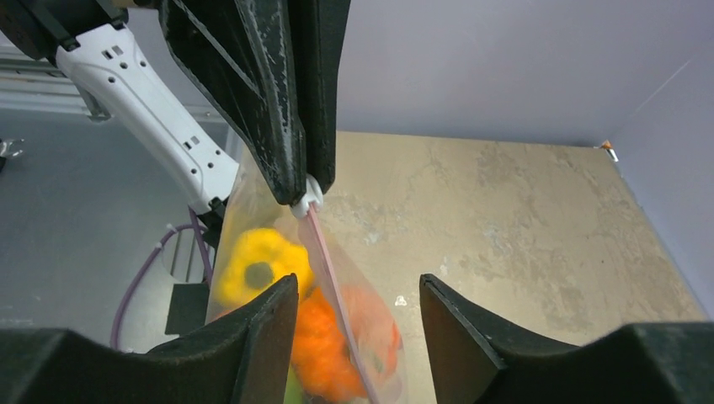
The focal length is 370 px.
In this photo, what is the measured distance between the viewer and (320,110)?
12.4 cm

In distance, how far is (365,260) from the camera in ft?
1.84

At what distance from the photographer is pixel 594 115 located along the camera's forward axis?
0.77m

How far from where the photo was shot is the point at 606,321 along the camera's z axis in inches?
22.47

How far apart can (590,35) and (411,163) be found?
0.37m

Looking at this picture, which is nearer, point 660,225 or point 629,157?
point 660,225

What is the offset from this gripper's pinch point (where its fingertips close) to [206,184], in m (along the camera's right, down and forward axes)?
(-0.165, -0.050, 0.240)

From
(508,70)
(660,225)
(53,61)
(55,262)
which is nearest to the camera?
(53,61)

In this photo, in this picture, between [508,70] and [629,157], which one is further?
[629,157]

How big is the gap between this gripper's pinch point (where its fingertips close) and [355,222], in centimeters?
44.5

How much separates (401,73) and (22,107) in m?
0.64

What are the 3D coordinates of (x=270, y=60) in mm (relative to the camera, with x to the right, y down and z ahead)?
(-28, -43, 108)

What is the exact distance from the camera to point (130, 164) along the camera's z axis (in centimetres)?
57.6

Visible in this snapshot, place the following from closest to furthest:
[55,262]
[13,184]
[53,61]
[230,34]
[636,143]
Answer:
[230,34]
[53,61]
[55,262]
[13,184]
[636,143]

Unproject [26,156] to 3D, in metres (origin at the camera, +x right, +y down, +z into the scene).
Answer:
(-0.516, -0.078, 0.553)

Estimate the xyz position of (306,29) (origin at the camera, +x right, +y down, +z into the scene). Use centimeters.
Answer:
(-1.8, -5.6, 11.4)

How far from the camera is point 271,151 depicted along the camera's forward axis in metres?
0.12

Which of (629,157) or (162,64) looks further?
(629,157)

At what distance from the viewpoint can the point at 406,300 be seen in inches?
21.09

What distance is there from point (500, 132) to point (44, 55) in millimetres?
749

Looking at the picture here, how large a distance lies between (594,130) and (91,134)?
3.241 ft

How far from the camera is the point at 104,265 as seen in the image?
0.48m

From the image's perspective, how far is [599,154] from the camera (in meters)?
0.80

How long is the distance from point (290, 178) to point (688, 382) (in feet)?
0.36

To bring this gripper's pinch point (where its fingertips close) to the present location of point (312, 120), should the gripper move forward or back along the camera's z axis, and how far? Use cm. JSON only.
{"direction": "back", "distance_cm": 2.2}

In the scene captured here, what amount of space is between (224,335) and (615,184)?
34.59 inches

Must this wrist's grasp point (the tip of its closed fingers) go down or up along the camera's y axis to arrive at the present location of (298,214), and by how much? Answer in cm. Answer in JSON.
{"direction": "up", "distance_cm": 2.3}
